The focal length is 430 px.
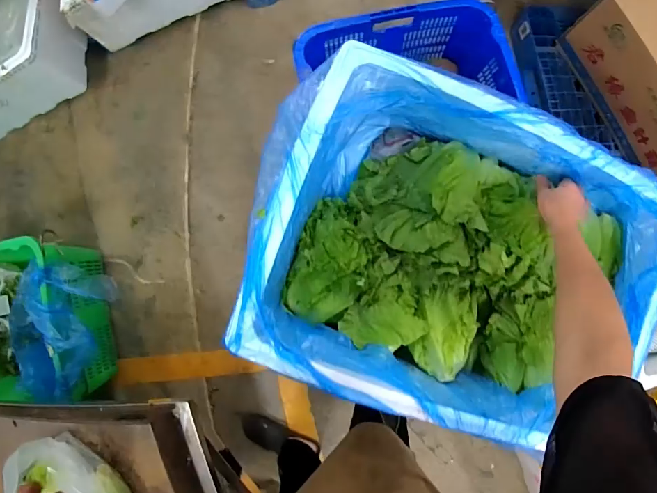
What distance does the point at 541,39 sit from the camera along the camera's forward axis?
3.399 feet

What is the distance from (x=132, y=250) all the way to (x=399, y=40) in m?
0.988

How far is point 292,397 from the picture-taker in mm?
1255

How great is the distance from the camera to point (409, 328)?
2.138 feet

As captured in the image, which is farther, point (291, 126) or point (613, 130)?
point (613, 130)

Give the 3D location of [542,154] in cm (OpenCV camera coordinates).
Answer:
(31.1, -13.9, 56.6)

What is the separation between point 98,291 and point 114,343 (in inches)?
13.31

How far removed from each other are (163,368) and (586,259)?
1.218m

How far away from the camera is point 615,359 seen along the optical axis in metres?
0.314

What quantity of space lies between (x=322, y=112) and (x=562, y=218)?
351 millimetres

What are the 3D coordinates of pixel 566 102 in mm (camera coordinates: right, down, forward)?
(658, -418, 1031)

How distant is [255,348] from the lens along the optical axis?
539 mm

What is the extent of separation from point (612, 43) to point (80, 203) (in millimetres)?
1638

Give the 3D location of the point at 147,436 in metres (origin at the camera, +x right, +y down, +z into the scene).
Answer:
(-0.318, 0.310, 0.628)

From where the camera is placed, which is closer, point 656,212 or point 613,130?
point 656,212

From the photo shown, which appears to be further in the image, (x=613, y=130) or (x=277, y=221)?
(x=613, y=130)

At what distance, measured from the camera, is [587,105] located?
103.2cm

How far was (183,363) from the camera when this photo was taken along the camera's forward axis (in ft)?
4.096

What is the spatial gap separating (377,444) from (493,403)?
205 millimetres

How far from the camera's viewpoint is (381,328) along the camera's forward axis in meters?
0.661

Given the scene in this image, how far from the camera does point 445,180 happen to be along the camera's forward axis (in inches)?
25.18
